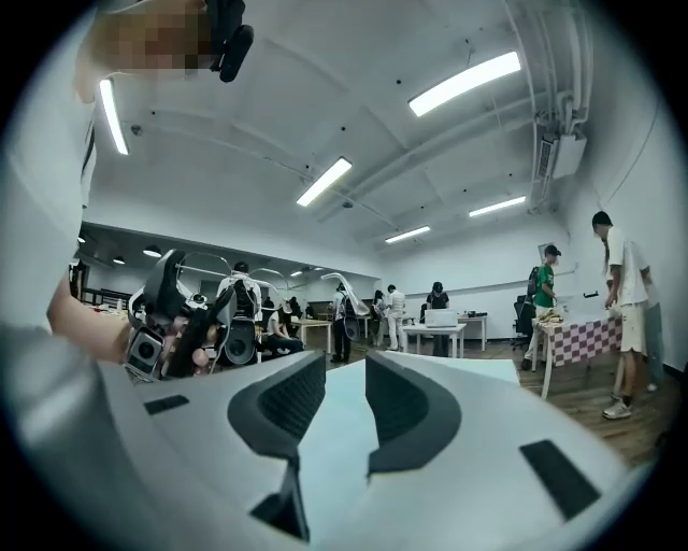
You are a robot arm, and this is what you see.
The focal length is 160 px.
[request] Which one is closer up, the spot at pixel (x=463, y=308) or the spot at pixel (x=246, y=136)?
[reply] The spot at pixel (x=246, y=136).
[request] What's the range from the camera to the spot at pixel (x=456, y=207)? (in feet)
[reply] 10.9 feet.
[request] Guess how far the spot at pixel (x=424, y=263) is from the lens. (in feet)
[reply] 15.3 feet.
